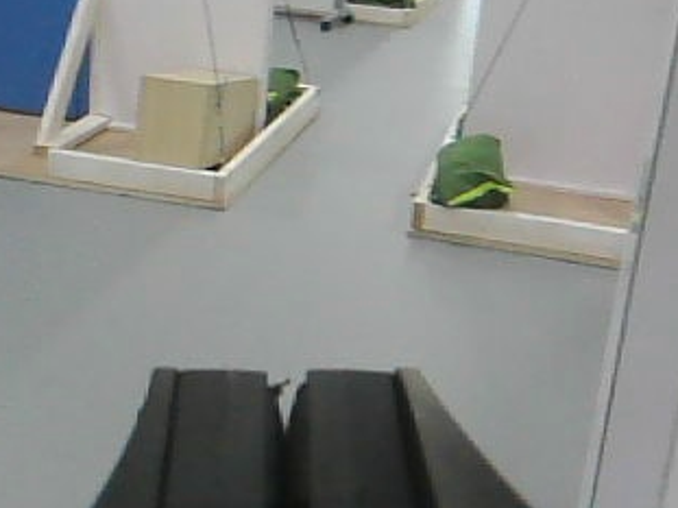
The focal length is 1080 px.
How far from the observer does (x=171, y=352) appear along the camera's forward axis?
2.079 m

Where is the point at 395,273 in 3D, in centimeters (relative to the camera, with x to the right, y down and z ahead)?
(12.9, 4.4, 249.5)

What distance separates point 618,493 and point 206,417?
479 mm

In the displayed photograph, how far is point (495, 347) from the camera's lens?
7.256 feet

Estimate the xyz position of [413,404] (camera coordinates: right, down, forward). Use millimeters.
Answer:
(7, 14, 106)

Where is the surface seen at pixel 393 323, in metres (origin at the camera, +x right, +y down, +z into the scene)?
(0.112, 0.143, 2.265)

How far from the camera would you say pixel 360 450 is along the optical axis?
0.100 meters

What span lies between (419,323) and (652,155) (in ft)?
5.900

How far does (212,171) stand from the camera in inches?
115.83

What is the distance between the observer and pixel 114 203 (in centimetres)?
272.9

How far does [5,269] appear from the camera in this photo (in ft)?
7.658

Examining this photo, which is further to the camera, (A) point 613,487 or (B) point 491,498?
(A) point 613,487

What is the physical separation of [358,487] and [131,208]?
2.684 meters

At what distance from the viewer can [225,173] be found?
2792 millimetres

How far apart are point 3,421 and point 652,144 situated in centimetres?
151.5

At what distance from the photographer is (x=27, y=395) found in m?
1.878

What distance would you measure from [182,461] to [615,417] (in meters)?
0.463

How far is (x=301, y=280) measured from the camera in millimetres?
2408

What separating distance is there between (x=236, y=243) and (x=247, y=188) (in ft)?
1.348

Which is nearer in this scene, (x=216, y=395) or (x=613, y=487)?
(x=216, y=395)

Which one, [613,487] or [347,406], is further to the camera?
[613,487]
